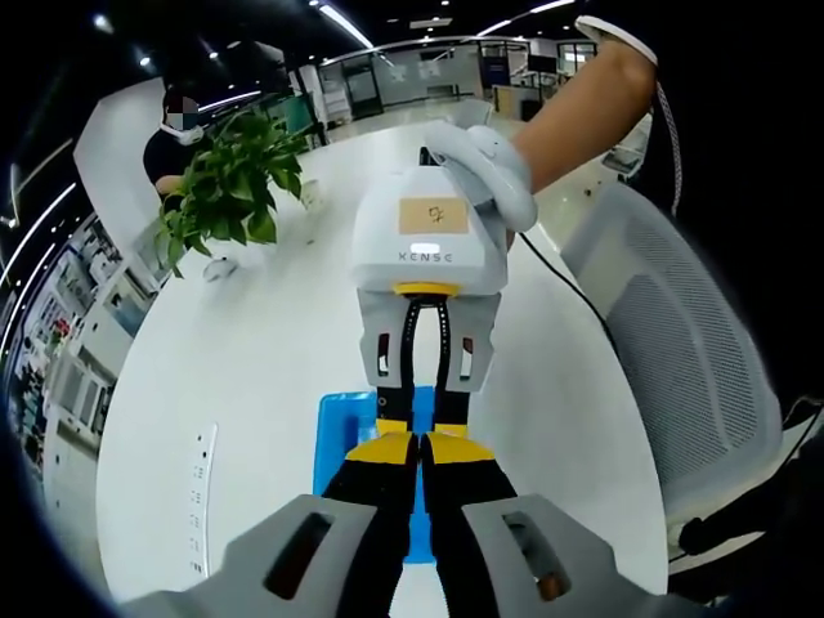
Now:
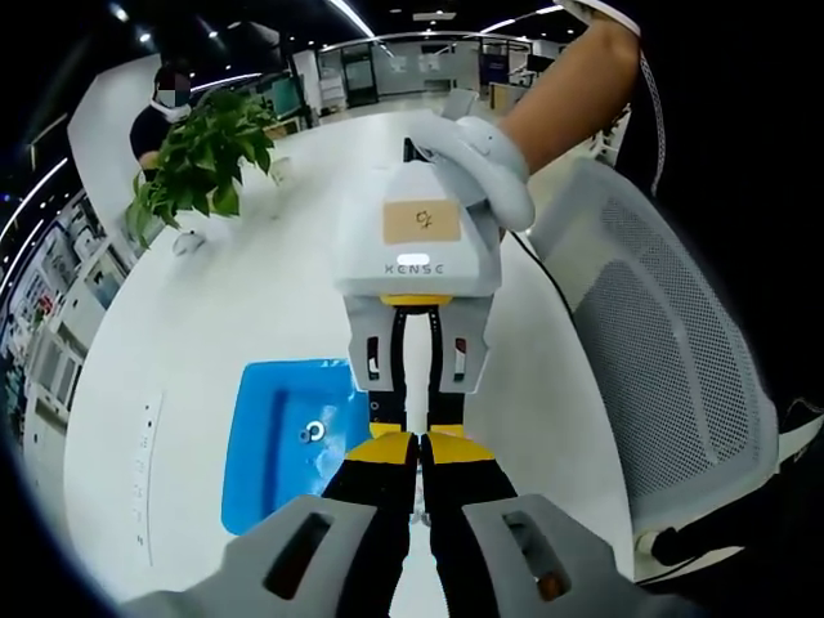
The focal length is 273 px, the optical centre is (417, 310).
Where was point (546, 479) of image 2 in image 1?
[590, 473]
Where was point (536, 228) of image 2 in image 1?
[566, 248]
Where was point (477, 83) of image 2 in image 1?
[479, 86]
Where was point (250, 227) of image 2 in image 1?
[285, 252]
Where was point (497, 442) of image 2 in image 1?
[549, 445]
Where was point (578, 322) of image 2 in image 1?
[608, 333]
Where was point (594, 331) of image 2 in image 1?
[622, 341]
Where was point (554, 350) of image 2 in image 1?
[590, 362]
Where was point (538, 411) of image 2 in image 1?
[581, 416]
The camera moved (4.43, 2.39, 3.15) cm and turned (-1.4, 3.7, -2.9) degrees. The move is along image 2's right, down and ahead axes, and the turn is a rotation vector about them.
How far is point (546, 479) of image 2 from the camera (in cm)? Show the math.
In image 1: (590, 473)
Lens distortion: too large to triangulate
Depth ≈ 18.7 cm
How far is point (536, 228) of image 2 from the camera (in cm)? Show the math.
In image 1: (566, 248)
Lens distortion: too large to triangulate
Depth ≈ 38.3 cm
